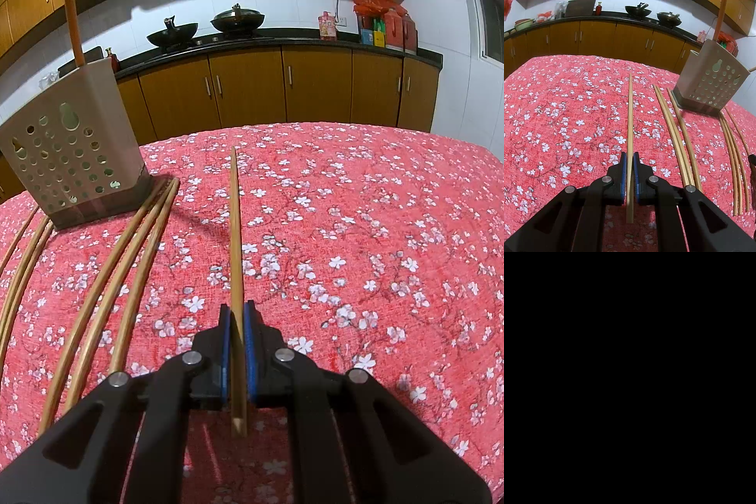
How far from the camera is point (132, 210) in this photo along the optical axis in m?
0.204

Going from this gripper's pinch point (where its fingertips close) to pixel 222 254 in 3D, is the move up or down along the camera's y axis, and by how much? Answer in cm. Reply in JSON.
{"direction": "up", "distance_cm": 3.5}

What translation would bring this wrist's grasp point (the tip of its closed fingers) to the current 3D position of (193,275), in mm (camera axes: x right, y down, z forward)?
(-30, -22, 20)

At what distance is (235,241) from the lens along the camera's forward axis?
15.9 cm

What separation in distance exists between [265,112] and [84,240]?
1.261 m

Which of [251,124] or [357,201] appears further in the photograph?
[251,124]

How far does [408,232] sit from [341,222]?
0.057 metres

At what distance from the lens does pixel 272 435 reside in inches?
3.39

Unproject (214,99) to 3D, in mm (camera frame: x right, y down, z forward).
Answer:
(-185, -806, 1061)

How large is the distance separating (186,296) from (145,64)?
50.93 inches

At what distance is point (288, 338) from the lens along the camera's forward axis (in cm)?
11.8

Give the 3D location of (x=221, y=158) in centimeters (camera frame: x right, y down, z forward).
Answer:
(-3.3, -10.3, 24.7)

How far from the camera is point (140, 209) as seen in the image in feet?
0.641

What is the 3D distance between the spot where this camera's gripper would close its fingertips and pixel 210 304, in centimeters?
1.9

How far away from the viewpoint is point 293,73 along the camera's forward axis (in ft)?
3.234

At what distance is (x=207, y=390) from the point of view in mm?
62

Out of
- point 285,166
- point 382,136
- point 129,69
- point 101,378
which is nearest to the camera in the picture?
point 101,378

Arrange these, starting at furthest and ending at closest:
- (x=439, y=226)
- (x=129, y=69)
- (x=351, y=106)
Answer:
(x=351, y=106), (x=129, y=69), (x=439, y=226)

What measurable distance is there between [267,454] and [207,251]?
0.129 metres

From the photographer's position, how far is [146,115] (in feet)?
3.449

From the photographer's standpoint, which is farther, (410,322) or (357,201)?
(357,201)

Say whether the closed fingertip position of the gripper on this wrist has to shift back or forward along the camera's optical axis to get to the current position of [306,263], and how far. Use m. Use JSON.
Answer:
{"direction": "forward", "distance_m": 0.019}

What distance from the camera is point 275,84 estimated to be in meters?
1.034

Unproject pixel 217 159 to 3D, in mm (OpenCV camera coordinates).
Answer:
(-37, -101, 245)

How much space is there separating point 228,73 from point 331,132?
1033mm

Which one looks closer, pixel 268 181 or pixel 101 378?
pixel 101 378

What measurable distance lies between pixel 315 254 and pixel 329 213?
0.145 ft
